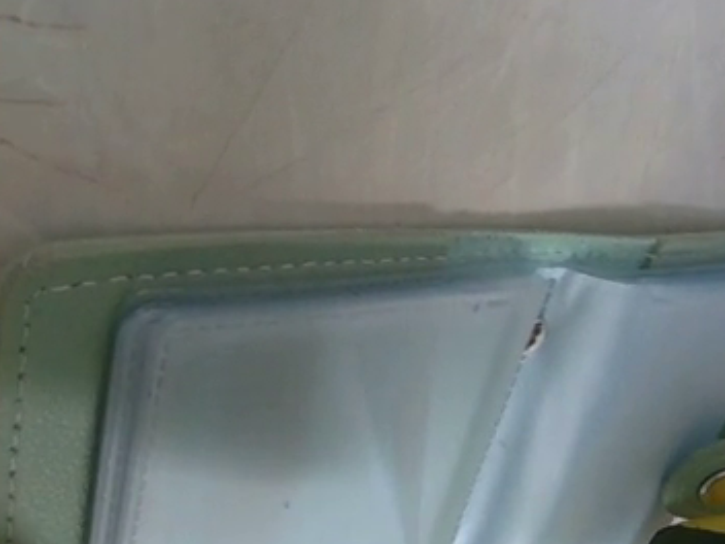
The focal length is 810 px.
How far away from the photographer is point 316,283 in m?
0.093

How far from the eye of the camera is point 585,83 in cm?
11.6

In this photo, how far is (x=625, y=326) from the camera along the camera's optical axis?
13.0 cm

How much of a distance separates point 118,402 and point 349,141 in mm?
39

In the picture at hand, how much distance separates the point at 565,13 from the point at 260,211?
47mm

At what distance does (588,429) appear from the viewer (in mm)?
137

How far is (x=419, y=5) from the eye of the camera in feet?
0.305

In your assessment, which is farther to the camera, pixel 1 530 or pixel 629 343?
pixel 629 343

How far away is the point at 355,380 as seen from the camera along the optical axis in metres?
0.099

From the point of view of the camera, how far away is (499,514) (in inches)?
5.30

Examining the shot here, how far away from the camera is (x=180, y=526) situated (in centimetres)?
9.0

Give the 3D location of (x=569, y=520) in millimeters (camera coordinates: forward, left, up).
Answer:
(147, -37, -45)

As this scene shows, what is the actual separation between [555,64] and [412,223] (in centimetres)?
2.8

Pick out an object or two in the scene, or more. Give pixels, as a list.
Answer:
- clear sleeve leaf (266, 534)

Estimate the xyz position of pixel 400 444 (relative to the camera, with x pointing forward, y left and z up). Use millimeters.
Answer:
(109, -5, -23)

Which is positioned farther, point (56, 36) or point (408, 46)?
point (408, 46)

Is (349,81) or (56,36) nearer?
(56,36)

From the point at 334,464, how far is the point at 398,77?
0.047 meters
